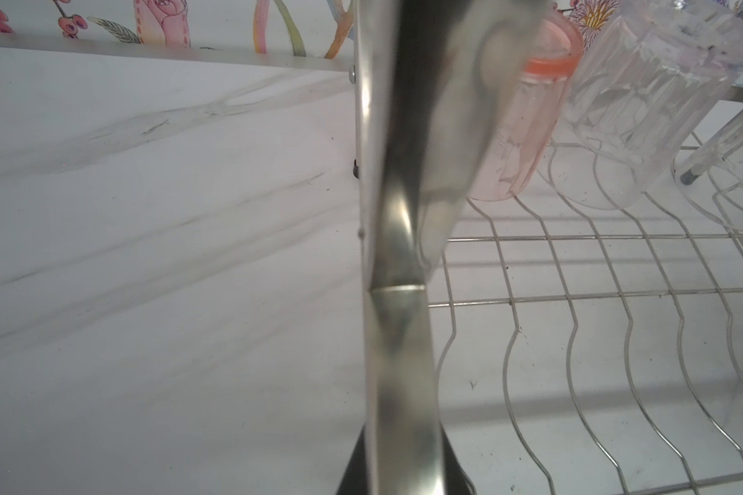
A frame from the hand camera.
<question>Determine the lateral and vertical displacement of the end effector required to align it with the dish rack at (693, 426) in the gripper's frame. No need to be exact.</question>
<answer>Right 18 centimeters, down 10 centimeters</answer>
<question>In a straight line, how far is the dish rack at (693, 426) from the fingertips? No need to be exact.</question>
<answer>Around 22 centimeters</answer>
